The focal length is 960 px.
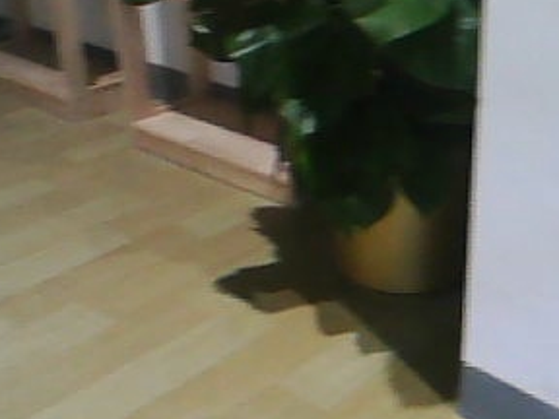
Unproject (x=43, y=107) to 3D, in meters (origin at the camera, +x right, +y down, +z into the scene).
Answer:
(-0.702, -0.303, 2.973)

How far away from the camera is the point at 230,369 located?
173.3cm

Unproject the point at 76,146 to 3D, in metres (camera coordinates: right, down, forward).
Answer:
(-0.555, -0.172, 2.720)

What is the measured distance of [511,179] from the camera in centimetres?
134.5

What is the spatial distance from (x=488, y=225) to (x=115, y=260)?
0.976 meters

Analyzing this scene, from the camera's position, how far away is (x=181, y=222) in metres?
2.282

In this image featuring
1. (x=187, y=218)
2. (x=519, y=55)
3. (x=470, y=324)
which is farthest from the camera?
(x=187, y=218)

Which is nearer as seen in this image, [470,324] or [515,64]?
[515,64]

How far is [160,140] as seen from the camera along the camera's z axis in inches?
103.09

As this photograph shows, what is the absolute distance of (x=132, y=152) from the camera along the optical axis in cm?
268.2

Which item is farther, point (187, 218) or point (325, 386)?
point (187, 218)

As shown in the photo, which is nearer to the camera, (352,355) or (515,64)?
(515,64)

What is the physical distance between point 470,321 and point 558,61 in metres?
0.463

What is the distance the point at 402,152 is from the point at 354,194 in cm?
11.8

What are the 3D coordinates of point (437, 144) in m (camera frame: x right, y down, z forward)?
(0.277, -0.114, 1.668)

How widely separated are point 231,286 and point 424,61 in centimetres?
75.3

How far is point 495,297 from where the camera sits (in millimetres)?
1445

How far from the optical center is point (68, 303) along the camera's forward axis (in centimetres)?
195.8

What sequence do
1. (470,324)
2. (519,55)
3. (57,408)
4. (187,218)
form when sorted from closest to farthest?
(519,55)
(470,324)
(57,408)
(187,218)

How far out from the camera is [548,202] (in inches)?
51.64

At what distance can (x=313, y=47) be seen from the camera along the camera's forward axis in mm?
1578

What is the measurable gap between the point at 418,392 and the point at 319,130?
0.484 meters

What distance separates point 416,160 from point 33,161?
1299mm
